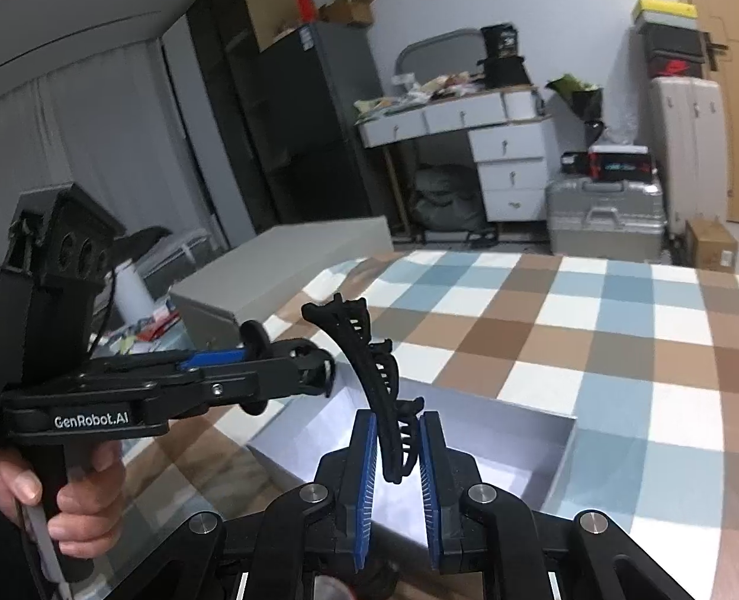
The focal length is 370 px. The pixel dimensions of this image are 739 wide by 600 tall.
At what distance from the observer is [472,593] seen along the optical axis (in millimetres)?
136

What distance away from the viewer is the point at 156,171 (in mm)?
2906

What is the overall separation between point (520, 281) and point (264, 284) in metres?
0.382

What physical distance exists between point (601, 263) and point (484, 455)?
0.335m

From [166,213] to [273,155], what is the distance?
4.720 feet

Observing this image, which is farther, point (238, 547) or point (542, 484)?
point (542, 484)

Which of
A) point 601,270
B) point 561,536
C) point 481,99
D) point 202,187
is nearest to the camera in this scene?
point 561,536

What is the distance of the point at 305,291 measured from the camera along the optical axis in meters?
0.575

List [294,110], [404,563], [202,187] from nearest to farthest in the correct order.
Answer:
[404,563], [294,110], [202,187]

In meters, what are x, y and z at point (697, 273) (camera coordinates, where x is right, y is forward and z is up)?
(0.409, 0.321, 0.044)

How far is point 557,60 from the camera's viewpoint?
1.418 meters

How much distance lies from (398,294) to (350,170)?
170.0 centimetres

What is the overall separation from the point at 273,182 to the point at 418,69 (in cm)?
131.0

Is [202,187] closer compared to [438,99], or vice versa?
[438,99]

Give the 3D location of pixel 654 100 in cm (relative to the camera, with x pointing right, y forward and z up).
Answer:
(117.6, 102.6, 89.3)

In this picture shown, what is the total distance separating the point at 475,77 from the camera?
5.137 feet

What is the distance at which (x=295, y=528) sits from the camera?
6.5 centimetres

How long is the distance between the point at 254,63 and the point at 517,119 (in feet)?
5.905

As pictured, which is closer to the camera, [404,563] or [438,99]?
[404,563]

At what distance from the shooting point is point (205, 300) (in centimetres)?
59.9

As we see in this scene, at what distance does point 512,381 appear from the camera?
0.288 meters

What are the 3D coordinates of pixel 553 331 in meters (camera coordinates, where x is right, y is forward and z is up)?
(0.182, 0.329, -0.029)

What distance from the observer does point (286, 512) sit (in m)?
0.070
